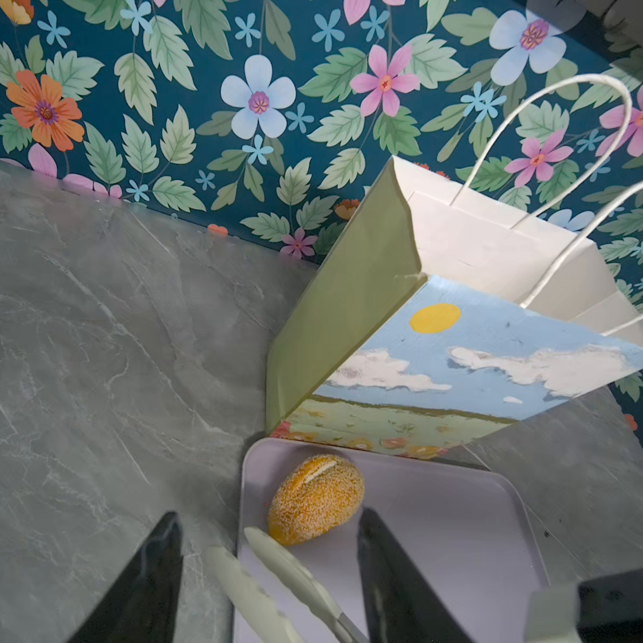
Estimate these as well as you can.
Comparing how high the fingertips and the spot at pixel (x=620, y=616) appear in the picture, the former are higher.
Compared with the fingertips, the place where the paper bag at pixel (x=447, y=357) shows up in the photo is higher.
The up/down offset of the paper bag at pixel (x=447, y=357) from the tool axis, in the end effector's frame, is 0.047 m down.
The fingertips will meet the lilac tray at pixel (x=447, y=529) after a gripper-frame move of 0.208 m right, 0.300 m down and 0.211 m forward.
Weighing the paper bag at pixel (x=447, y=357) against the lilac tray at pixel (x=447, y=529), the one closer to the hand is the paper bag.
